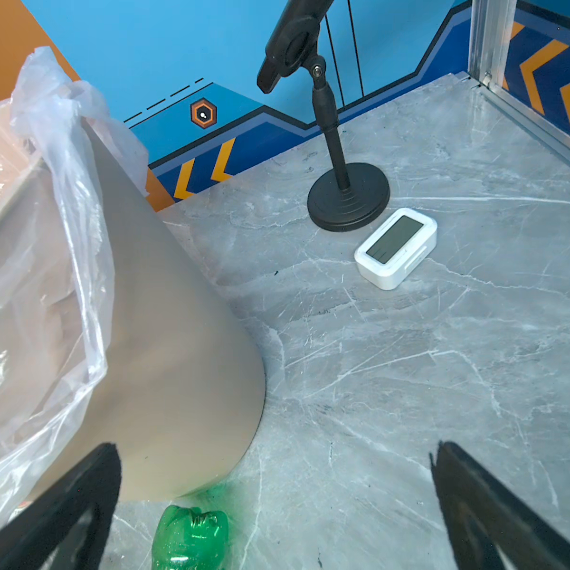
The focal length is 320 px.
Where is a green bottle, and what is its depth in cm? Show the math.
Position in the image: (193, 533)
Opposite edges: (154, 537), (228, 537)
Apparent size = 228 - 154 = 74 px
Real size ≈ 6.0 cm
Distance = focal length × real size / apparent size = 320 × 6.0 / 74 = 25.9 cm
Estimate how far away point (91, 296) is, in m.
0.13
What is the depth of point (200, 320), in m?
0.24
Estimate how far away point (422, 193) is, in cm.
41.6
